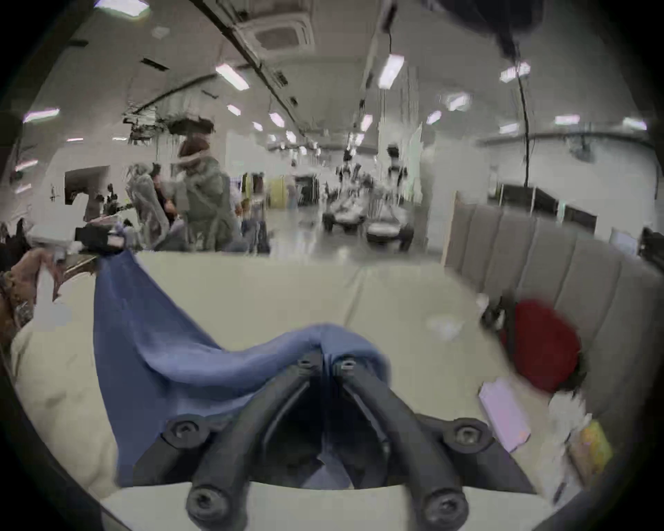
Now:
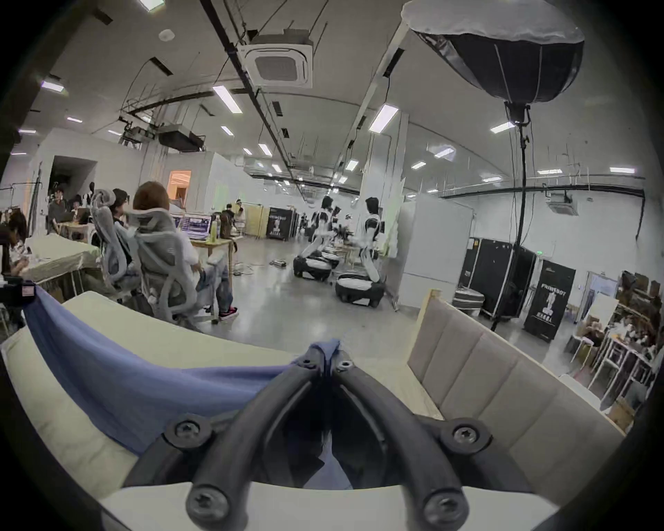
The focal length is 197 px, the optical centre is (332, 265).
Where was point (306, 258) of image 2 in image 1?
[334, 213]
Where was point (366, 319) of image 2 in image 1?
[399, 260]
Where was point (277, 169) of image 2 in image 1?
[291, 139]
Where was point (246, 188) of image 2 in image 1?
[263, 163]
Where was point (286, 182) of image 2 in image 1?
[303, 150]
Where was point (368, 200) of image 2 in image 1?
[388, 148]
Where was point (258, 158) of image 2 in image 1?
[270, 132]
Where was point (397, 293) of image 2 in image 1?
[426, 236]
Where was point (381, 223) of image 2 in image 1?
[403, 168]
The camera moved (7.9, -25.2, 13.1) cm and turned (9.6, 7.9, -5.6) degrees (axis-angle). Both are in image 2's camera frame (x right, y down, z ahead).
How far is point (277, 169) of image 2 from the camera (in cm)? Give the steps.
Match in image 1: (291, 139)
Lens distortion: too large to triangulate
Depth ≈ 701.8 cm
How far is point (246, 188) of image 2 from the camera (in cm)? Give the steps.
Match in image 1: (263, 163)
Lens distortion: too large to triangulate
Depth ≈ 668.2 cm
